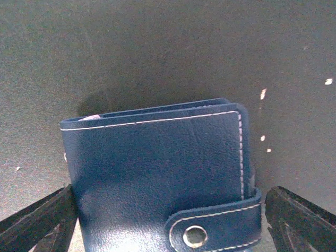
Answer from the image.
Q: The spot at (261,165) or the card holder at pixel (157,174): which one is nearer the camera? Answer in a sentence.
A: From the camera's viewpoint, the closer of the spot at (261,165) and the card holder at pixel (157,174) is the card holder at pixel (157,174).
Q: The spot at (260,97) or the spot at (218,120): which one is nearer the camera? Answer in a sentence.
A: From the camera's viewpoint, the closer of the spot at (260,97) and the spot at (218,120) is the spot at (218,120).
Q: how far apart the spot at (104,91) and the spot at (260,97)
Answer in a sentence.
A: The distance from the spot at (104,91) to the spot at (260,97) is 73 mm.
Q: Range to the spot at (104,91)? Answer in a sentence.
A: Along the camera's viewing axis, the spot at (104,91) is 96 mm out.
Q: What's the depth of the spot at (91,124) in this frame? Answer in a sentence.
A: The distance from the camera to the spot at (91,124) is 78 mm.
